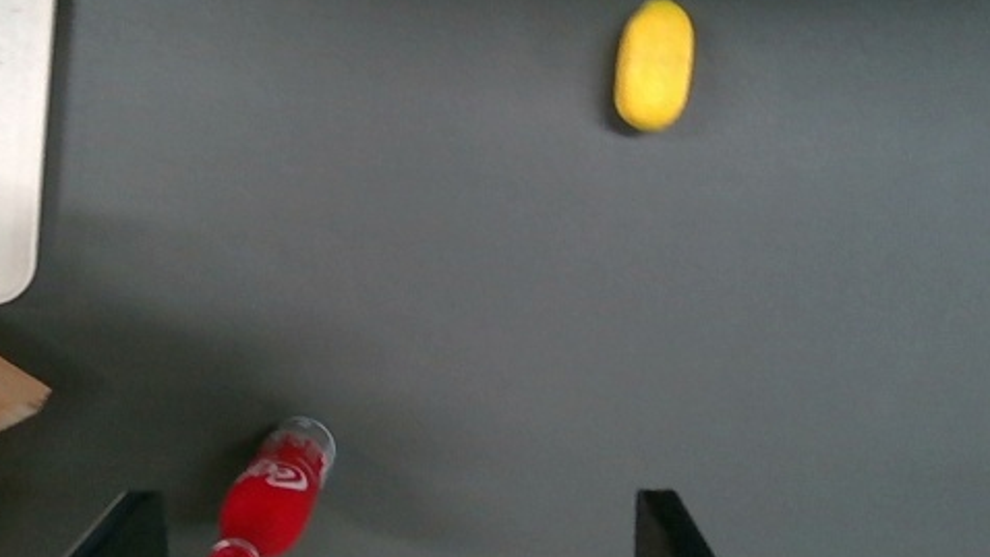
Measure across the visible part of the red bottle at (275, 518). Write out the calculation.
Real size ≈ 5.2 cm
Edge pixels: (229, 489), (301, 534)
Size in pixels = √((301 - 229)² + (534 - 489)²) = 85 px
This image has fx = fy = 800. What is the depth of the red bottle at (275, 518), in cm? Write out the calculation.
Distance = focal length · real size / size in pixels = 800 · 5.2 / 85 = 48.9 cm
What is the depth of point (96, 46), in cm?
57.9
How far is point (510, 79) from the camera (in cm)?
57.7
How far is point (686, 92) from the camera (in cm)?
53.5
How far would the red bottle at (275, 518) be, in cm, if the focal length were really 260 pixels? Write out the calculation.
Distance = focal length · real size / size in pixels = 260 · 5.2 / 85 = 15.9 cm
